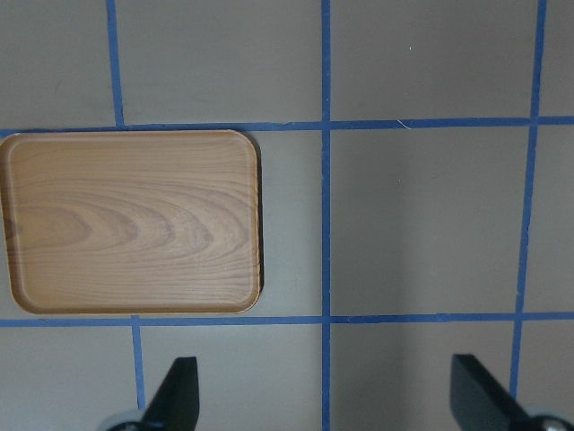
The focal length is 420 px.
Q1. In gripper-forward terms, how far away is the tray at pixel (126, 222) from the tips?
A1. 350mm

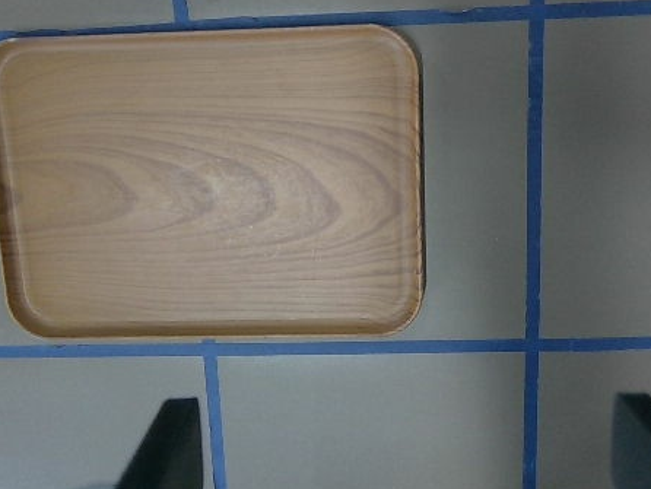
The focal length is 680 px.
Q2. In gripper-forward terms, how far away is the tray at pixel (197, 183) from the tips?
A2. 333mm

